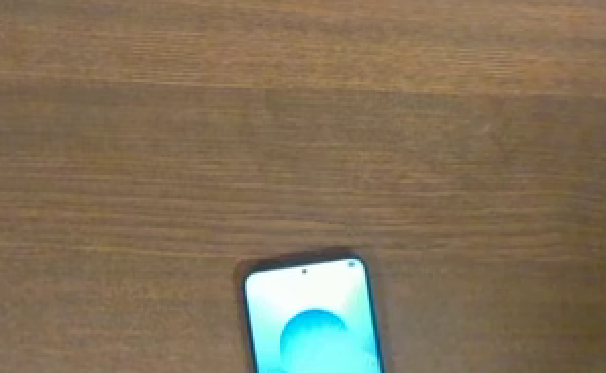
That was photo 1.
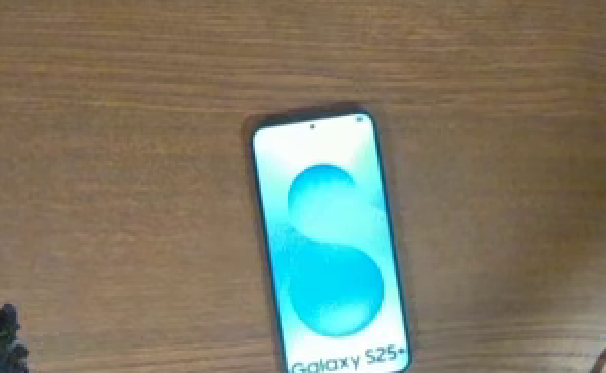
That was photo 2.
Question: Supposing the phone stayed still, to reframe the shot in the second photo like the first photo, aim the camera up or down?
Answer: up

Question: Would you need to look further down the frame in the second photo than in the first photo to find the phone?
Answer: no

